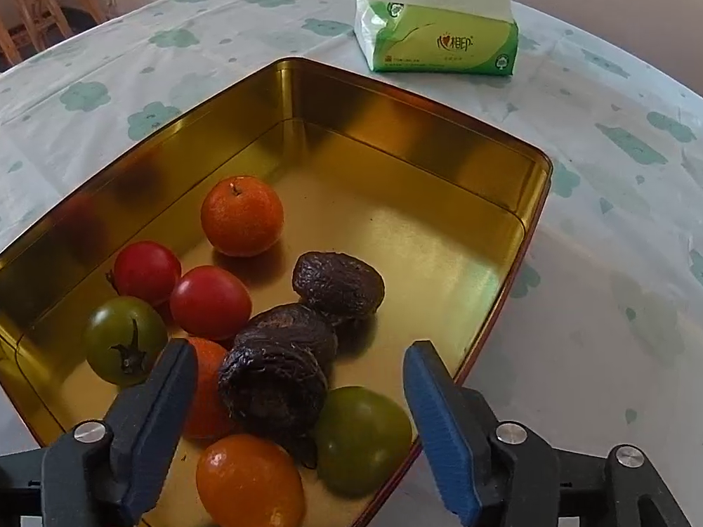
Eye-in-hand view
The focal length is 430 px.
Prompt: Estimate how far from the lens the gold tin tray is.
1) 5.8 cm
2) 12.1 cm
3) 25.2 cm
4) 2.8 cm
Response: 3

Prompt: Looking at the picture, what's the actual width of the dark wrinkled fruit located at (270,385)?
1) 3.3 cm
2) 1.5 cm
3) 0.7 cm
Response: 1

